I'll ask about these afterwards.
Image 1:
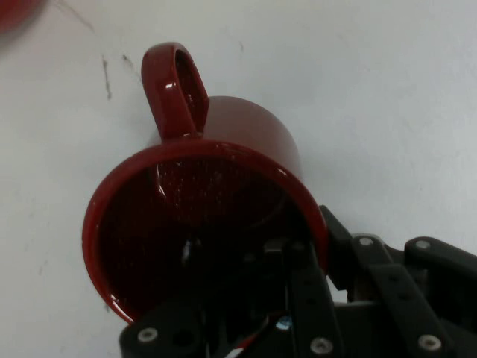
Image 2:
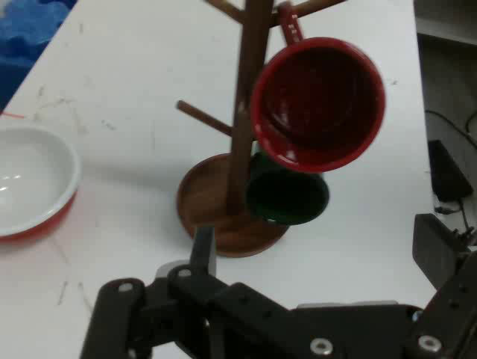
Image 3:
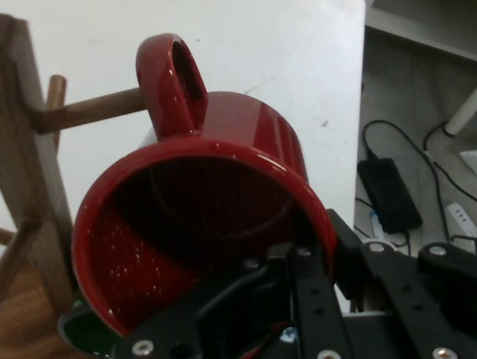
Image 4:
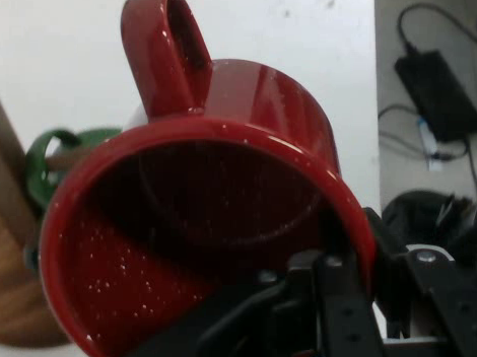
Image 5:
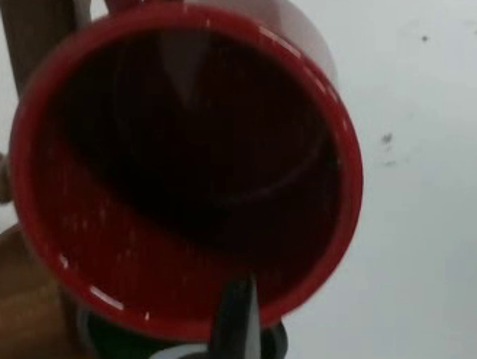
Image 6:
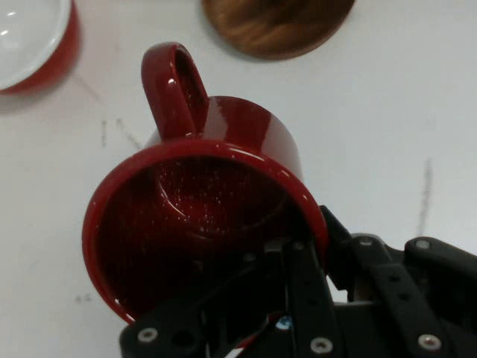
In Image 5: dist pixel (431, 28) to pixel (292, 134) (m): 0.332
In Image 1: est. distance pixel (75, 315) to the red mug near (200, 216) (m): 0.145
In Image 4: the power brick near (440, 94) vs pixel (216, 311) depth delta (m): 1.016
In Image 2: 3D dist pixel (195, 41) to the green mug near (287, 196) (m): 0.348
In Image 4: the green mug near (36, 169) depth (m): 0.322
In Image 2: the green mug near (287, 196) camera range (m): 0.497
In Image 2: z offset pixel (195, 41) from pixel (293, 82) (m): 0.325
